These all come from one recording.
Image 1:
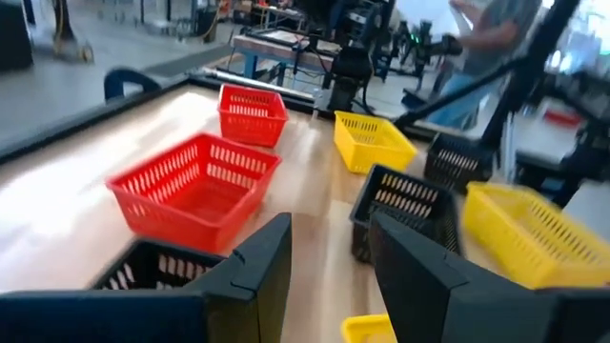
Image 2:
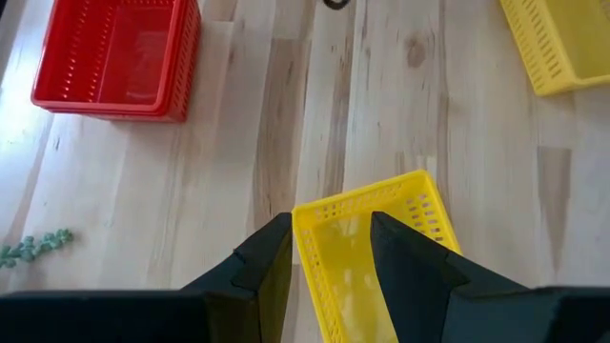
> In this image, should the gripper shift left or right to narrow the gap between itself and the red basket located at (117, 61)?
Left.
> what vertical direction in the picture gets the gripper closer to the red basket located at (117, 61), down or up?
Up.
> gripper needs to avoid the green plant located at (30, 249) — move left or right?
Right.
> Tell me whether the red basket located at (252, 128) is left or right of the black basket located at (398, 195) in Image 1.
Left.
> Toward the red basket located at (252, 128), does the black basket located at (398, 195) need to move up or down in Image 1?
Up.
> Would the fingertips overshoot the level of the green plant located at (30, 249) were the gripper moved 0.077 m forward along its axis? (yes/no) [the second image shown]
No.
